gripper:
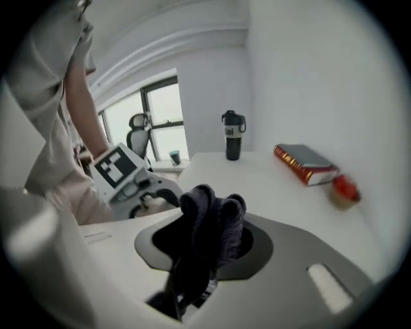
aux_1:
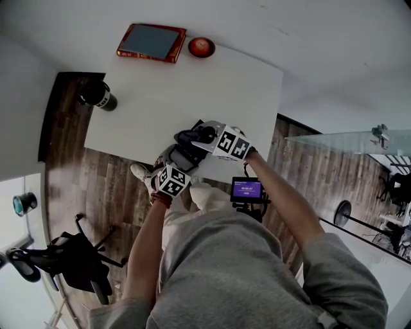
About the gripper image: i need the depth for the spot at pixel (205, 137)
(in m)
1.524 m
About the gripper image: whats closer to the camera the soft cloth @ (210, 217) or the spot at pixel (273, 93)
the soft cloth @ (210, 217)
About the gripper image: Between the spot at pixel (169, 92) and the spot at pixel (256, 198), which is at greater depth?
the spot at pixel (169, 92)
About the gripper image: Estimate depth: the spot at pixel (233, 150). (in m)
0.425 m
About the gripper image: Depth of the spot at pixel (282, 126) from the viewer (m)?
0.589 m
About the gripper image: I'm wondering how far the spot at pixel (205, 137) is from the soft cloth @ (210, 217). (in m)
1.507 m
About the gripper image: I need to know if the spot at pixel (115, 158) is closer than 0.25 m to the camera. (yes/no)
yes
